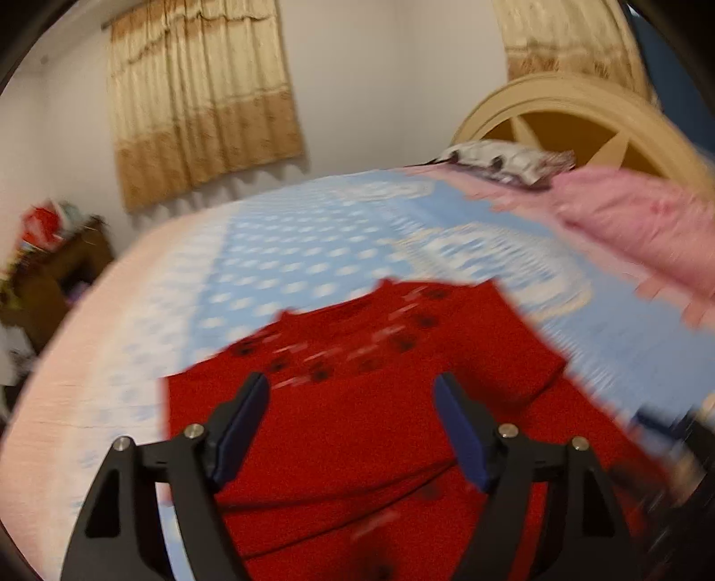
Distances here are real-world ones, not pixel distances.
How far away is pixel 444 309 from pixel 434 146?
6.355 feet

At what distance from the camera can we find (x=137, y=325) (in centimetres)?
40.5

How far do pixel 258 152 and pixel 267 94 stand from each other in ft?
1.506

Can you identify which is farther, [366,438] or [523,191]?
[523,191]

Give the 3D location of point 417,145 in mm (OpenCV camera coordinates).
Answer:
(563, -1342, 1962)

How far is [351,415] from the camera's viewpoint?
22.8cm

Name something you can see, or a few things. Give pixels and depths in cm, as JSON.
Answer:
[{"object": "sweater", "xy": [357, 402], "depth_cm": 24.1}]

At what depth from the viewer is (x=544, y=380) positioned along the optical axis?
0.666 ft

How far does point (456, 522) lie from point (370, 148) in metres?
2.261

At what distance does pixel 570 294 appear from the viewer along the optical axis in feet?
1.056

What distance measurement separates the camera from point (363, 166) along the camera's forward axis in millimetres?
1985

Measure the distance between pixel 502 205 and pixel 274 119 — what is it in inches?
67.01

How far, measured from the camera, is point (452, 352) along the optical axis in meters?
0.268

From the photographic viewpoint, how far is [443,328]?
0.300 meters

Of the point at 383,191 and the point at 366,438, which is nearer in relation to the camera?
the point at 366,438

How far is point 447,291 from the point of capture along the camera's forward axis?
1.153 ft

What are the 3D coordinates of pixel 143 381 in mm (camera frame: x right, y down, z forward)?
(-292, 108, 292)

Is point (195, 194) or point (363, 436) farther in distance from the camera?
point (195, 194)
